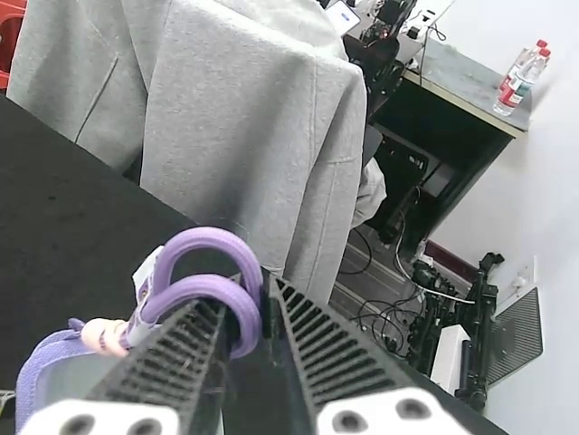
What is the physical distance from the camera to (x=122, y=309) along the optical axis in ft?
1.304

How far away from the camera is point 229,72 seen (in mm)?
505

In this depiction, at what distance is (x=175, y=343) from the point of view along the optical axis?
0.098m

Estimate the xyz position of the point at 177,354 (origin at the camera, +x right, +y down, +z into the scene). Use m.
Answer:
(-0.025, 0.032, 0.095)

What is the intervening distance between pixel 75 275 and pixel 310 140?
307 millimetres

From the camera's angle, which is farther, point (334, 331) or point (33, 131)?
point (33, 131)

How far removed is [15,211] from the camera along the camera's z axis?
430mm

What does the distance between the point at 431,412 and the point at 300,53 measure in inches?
18.50

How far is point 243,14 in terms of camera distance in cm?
49.2

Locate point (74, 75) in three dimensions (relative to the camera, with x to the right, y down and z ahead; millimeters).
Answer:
(-294, -194, 575)

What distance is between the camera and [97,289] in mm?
403

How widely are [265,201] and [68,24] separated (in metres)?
0.349

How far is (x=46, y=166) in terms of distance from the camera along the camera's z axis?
0.489 meters

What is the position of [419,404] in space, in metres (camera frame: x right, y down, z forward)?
(0.025, 0.035, 0.077)

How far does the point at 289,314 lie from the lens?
10.8 cm

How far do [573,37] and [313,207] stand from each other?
4.123ft

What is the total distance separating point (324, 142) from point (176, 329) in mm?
454

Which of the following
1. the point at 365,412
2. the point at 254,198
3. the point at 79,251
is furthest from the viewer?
the point at 254,198

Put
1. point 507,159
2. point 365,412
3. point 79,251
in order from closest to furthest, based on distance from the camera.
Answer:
point 365,412
point 79,251
point 507,159

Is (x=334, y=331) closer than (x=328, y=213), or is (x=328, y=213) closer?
(x=334, y=331)

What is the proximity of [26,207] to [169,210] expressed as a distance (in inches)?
5.84

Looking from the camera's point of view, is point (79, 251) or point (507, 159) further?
point (507, 159)

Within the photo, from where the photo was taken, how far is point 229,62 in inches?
19.70
